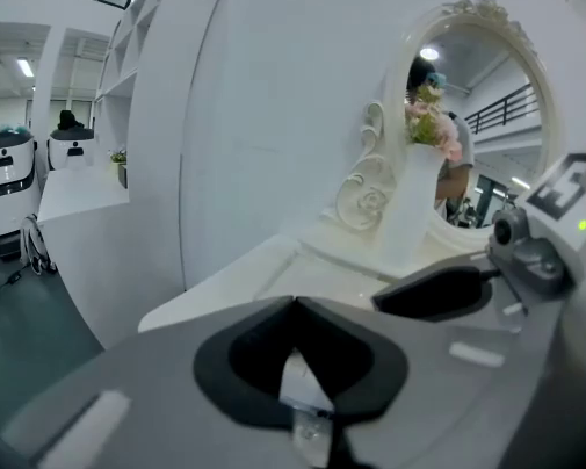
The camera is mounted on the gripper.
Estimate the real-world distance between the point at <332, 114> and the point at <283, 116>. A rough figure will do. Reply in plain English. Roughly 6 inches in a straight line.
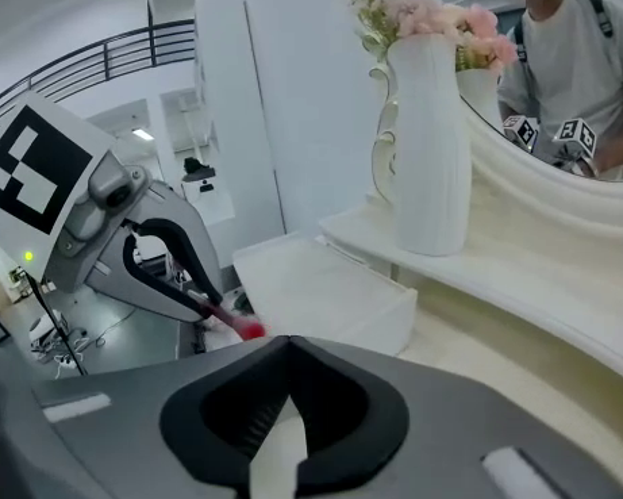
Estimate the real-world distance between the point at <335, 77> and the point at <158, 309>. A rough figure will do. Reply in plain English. Roughly 22 inches in a straight line.
